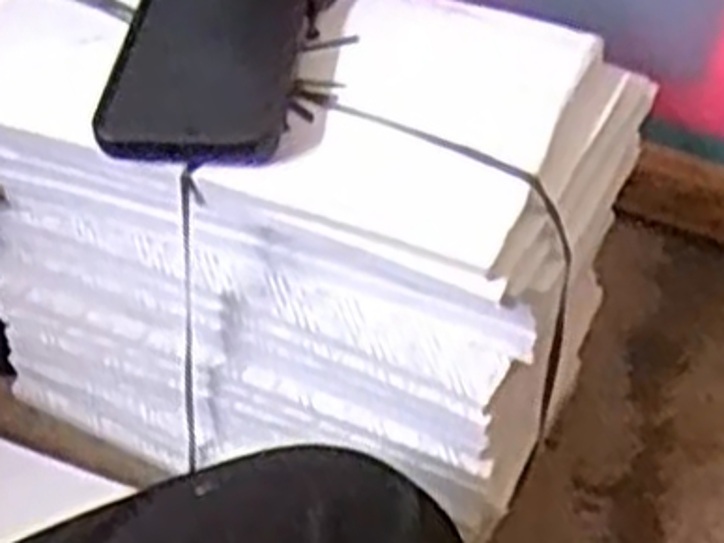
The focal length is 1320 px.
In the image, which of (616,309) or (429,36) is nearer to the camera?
(429,36)

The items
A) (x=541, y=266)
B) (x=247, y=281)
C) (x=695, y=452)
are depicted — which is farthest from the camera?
(x=695, y=452)

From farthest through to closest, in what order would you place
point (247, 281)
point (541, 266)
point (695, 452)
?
point (695, 452) → point (247, 281) → point (541, 266)

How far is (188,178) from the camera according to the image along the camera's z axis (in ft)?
1.811

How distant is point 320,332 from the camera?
0.600m

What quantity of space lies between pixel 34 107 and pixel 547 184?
0.769 feet

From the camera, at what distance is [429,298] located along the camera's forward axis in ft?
1.869

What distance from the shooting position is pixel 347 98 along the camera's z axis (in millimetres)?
565

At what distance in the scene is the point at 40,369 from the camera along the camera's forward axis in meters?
0.728

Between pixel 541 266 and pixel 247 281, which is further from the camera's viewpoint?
pixel 247 281

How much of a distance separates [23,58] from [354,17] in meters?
0.152

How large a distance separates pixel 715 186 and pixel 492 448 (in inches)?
9.77

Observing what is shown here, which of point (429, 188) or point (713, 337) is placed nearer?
point (429, 188)

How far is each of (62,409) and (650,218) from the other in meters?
0.352

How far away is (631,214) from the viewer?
76.4 centimetres

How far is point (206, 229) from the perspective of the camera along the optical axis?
602 millimetres

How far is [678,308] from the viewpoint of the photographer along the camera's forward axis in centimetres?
75.3

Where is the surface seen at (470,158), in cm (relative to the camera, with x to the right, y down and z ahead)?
(4.8, -5.0, 57.6)

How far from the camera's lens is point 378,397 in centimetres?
60.9

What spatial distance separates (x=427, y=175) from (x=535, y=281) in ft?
0.243

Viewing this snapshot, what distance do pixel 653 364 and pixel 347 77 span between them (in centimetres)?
27.2

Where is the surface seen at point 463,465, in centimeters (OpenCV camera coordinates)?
(4.7, 8.9, 60.9)

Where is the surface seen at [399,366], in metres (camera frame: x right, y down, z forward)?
(0.017, 0.042, 0.591)
